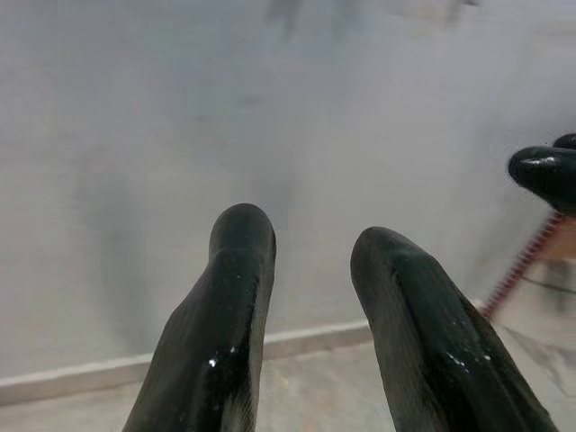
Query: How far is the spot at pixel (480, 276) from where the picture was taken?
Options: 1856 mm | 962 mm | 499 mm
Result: 962 mm
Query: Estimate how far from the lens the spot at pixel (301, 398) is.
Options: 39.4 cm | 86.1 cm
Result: 86.1 cm
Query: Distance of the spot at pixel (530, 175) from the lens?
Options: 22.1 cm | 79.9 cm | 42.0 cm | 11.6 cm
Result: 22.1 cm
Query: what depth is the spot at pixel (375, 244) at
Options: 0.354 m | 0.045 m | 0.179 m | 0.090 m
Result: 0.090 m
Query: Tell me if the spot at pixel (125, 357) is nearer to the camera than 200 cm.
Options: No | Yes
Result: Yes
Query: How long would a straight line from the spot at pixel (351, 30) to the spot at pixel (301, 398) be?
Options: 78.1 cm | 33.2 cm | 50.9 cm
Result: 78.1 cm
